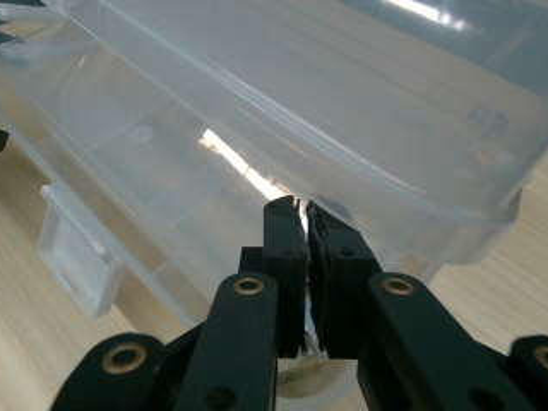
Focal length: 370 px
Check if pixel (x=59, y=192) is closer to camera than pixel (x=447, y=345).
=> no
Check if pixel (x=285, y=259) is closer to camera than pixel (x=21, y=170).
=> yes
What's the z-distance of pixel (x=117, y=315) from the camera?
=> around 27.0 cm
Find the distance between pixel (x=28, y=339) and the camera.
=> around 25.9 cm
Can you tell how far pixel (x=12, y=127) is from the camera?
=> around 24.3 cm
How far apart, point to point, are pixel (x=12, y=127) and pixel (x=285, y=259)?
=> around 24.8 cm
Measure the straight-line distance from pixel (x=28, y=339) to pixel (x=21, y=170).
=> around 16.5 cm
